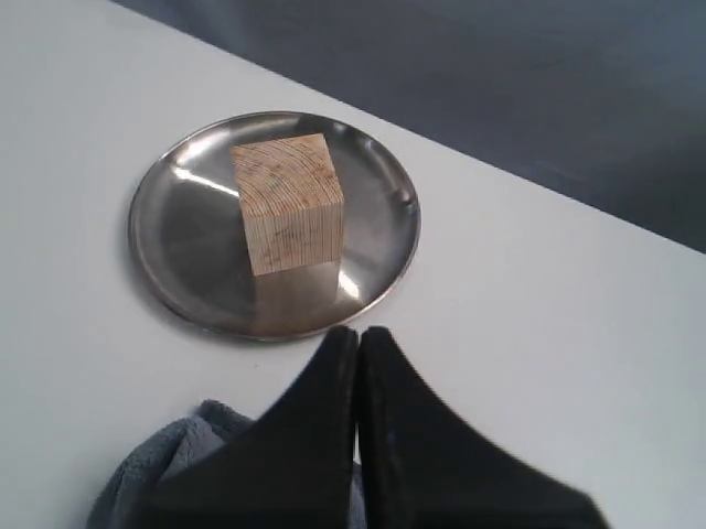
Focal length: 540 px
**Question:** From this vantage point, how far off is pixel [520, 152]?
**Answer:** about 110.0 cm

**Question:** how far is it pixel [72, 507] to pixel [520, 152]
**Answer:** about 97.2 cm

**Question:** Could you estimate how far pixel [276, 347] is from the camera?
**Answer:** about 44.0 cm

